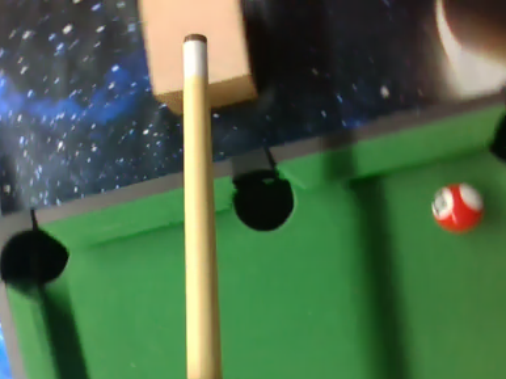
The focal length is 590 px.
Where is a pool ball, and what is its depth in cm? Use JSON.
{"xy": [456, 207], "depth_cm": 30.9}
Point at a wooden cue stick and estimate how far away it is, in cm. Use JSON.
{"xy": [199, 224], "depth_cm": 19.1}
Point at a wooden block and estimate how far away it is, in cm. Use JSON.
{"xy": [230, 55], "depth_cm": 34.7}
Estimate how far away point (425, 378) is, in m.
0.332
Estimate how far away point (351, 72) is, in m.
0.393
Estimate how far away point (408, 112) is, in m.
0.388
